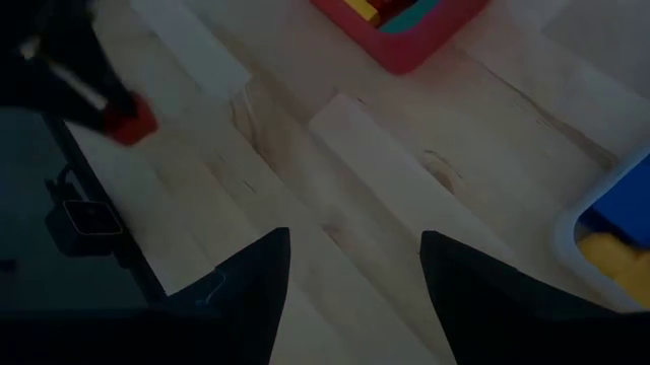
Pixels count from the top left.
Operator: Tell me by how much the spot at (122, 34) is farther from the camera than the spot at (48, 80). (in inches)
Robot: 6.6 inches.
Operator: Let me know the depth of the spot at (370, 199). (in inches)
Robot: 10.5 inches.
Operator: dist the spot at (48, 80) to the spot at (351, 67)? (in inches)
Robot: 8.8 inches.
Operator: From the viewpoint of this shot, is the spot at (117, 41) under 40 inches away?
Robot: Yes.
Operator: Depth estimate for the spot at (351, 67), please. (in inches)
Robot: 11.5 inches.
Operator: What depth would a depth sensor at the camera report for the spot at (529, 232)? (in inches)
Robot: 9.0 inches.
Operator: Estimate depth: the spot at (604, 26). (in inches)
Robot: 9.6 inches.
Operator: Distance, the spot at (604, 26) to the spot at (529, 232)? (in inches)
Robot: 6.5 inches.
